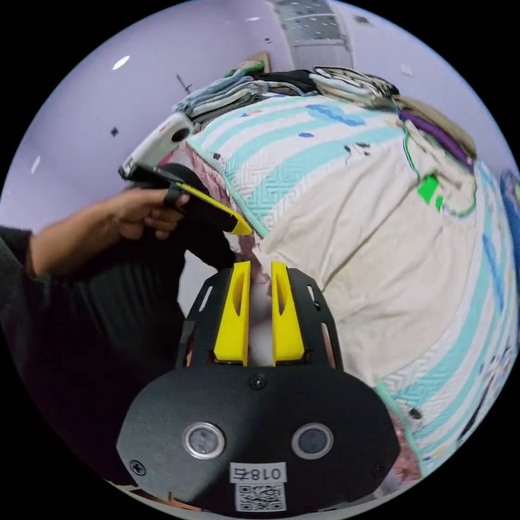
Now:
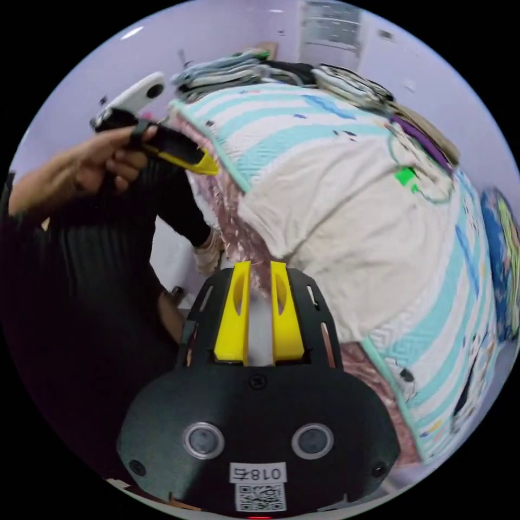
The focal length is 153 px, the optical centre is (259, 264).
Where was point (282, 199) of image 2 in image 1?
[296, 244]
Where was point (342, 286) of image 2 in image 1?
[358, 336]
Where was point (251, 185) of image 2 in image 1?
[266, 228]
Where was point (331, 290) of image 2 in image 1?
[347, 339]
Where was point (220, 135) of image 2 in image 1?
[229, 170]
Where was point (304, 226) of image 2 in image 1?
[321, 276]
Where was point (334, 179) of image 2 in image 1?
[351, 217]
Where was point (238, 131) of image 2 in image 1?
[245, 164]
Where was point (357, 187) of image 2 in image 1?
[377, 223]
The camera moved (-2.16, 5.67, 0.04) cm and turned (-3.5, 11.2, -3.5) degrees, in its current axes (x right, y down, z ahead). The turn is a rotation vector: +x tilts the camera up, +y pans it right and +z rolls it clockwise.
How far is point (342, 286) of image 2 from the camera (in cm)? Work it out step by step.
Same point in image 1: (358, 336)
Lens distortion: too large to triangulate
Estimated depth ~ 17.6 cm
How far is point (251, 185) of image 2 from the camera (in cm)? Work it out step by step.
Same point in image 1: (266, 228)
Lens distortion: too large to triangulate
Estimated depth ~ 24.3 cm
